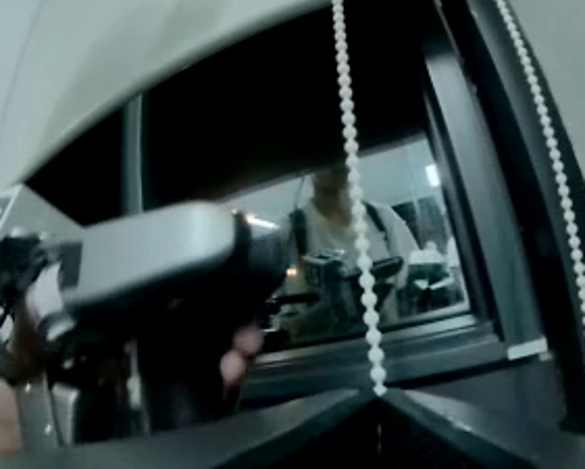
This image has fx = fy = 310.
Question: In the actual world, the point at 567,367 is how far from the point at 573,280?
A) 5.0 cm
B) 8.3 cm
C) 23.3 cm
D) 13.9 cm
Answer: B) 8.3 cm

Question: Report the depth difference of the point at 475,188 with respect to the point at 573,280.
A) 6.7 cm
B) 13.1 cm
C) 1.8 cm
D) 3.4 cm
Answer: A) 6.7 cm

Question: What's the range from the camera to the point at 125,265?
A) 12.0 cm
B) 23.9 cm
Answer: A) 12.0 cm

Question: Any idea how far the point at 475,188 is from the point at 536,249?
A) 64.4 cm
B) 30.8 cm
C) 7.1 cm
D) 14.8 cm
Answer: C) 7.1 cm

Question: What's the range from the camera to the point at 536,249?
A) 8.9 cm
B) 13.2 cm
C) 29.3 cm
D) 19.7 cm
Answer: D) 19.7 cm

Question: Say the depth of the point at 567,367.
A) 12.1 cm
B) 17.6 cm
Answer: B) 17.6 cm

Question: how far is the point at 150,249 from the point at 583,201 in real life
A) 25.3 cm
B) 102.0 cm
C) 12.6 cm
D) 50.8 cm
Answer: A) 25.3 cm

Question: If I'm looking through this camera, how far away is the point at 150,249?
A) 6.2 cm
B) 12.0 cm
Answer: B) 12.0 cm

